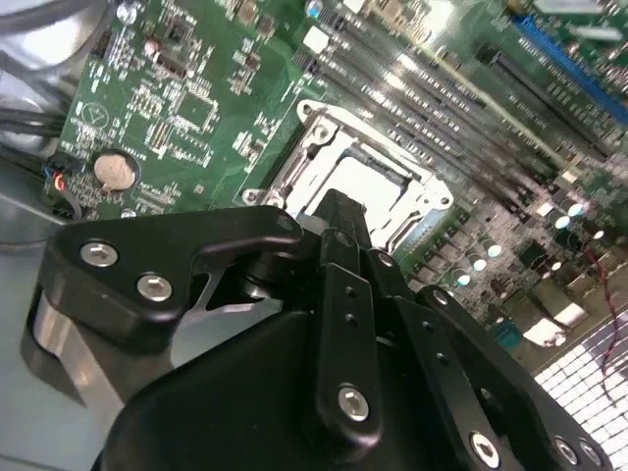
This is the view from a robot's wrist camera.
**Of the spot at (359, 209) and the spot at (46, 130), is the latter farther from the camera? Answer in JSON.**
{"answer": true}

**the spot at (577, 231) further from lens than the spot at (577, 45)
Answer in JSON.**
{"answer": true}

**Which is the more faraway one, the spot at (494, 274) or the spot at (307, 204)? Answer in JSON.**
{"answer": "spot at (494, 274)"}

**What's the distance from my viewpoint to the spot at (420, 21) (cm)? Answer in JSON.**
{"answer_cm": 17.6}

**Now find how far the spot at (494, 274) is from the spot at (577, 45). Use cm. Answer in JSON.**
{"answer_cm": 14.2}

